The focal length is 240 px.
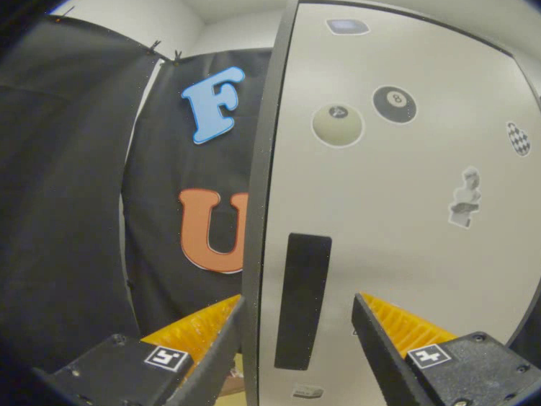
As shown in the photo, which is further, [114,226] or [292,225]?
[114,226]

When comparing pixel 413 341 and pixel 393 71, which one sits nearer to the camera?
pixel 413 341

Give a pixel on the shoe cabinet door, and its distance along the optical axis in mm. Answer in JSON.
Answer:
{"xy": [401, 218], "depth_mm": 175}

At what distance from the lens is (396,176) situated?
0.581 ft

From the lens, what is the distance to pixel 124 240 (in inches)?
37.67

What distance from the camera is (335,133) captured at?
0.611 feet

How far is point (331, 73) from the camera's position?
189 millimetres

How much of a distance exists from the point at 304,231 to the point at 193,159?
846 millimetres

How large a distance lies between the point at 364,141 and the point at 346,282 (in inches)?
5.39

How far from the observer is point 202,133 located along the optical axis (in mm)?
927

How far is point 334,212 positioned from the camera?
0.183m

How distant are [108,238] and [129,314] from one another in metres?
0.452

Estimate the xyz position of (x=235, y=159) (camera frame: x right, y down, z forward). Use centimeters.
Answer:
(-13.3, -19.2, 87.9)

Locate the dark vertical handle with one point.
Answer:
(302, 301)

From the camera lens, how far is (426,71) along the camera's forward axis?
0.573 ft

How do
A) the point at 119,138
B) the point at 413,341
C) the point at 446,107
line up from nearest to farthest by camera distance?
the point at 413,341 < the point at 446,107 < the point at 119,138

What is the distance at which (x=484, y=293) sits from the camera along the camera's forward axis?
154mm

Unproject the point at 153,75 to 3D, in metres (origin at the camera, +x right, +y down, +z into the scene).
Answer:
(-0.640, -0.777, 0.966)

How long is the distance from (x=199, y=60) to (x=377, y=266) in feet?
4.287
